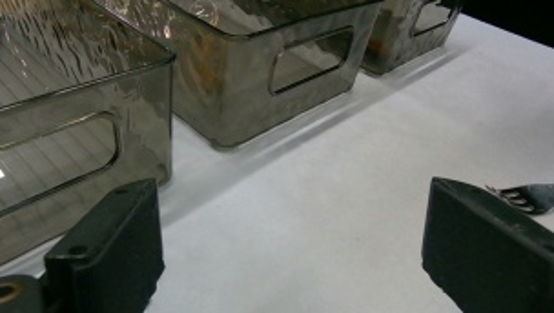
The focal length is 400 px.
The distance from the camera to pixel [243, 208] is 22 centimeters.
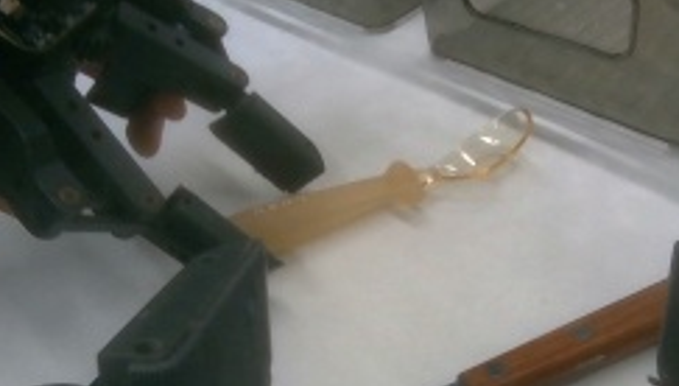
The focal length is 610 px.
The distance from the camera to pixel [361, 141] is 27 centimeters.
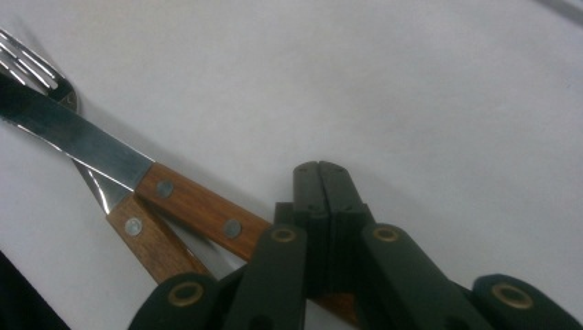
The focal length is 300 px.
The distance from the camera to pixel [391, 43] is 13 centimeters.
